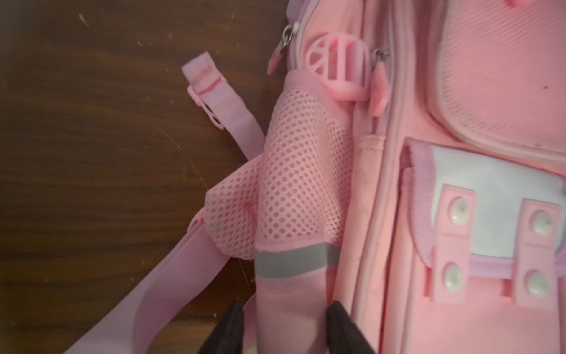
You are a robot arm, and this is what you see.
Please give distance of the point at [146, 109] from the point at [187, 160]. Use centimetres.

About 4.2 cm.

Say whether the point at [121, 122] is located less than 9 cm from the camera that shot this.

No.

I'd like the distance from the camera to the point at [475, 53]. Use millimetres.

About 110 mm.

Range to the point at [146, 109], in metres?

About 0.135 m.

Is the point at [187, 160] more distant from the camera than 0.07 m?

Yes.

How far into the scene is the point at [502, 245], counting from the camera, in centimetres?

About 10.9 cm.

